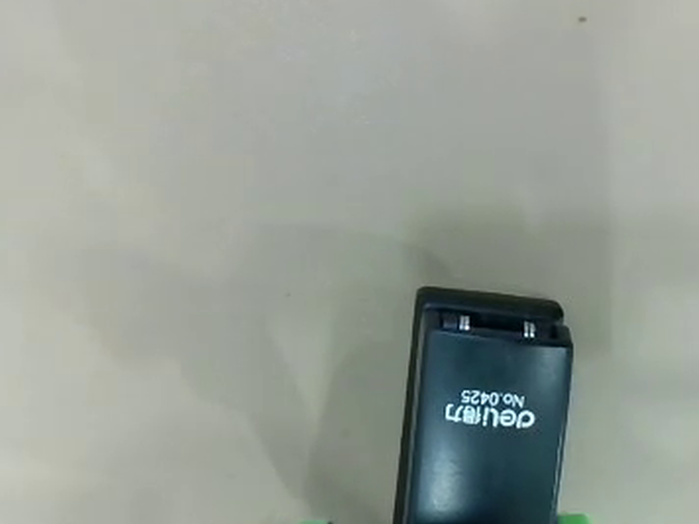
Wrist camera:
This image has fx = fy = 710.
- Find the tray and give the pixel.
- I can't spot any tray.
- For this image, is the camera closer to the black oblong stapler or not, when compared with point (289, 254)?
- yes
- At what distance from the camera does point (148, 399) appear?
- around 17.1 cm
